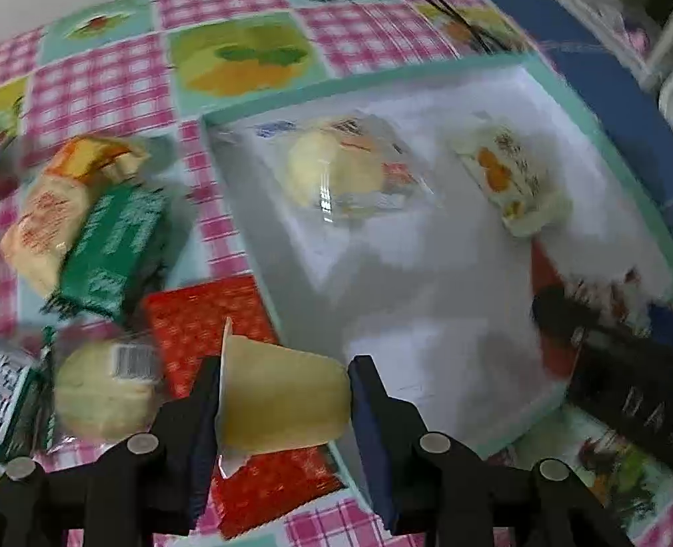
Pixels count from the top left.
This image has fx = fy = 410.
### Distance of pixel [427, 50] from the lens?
Approx. 32.1 cm

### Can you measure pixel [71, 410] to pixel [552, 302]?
Approx. 21.8 cm

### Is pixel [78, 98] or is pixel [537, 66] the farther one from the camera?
Pixel [537, 66]

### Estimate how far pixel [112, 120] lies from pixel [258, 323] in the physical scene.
Approx. 18.9 cm

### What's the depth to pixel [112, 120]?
Approx. 24.9 cm

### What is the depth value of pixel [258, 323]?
Approx. 20.1 cm

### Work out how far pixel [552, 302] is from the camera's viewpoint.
Approx. 15.0 cm

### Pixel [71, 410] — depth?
Approx. 15.6 cm

